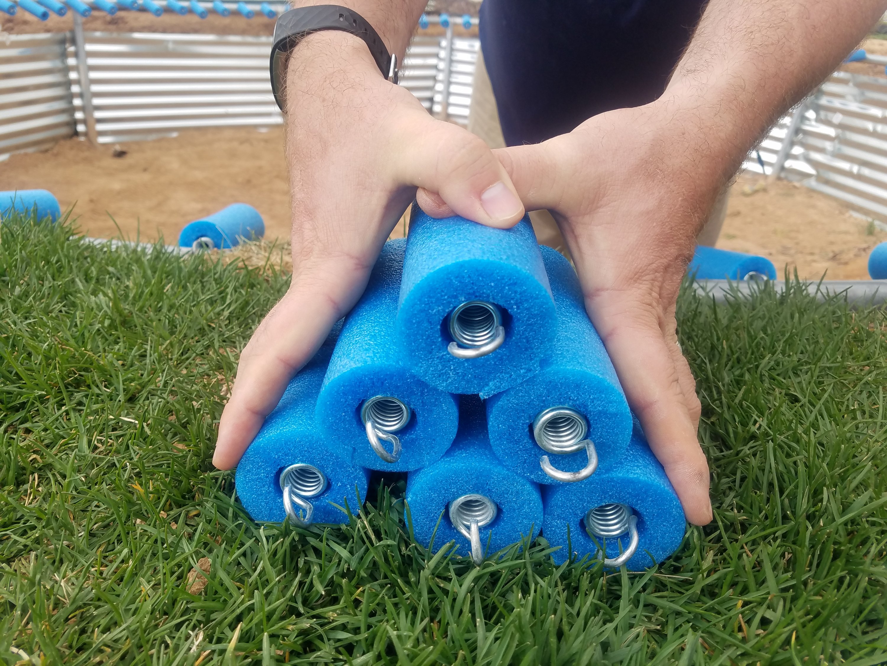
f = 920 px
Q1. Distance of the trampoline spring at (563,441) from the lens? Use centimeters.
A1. about 41.4 cm

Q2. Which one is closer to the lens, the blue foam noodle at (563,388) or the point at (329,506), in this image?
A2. the blue foam noodle at (563,388)

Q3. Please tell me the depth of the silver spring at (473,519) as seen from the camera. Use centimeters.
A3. about 45.0 cm

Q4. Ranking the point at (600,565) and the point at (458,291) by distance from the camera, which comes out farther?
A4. the point at (600,565)

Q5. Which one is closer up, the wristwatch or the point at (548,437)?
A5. the point at (548,437)

